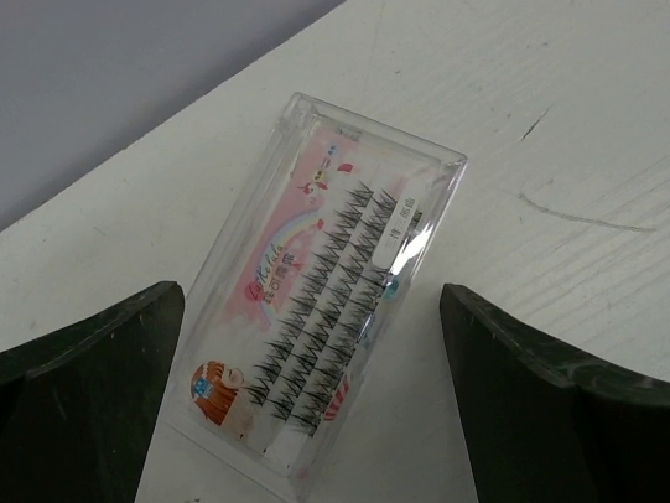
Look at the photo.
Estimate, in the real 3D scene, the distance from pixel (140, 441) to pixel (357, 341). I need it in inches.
~2.7 inches.
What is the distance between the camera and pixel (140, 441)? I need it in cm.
~12.1 centimeters.
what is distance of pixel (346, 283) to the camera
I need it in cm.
~16.2 centimeters.
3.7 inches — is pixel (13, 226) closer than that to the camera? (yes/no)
No.
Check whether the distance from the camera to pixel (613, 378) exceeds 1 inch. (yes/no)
Yes.
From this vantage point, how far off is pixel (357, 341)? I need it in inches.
~6.2 inches.
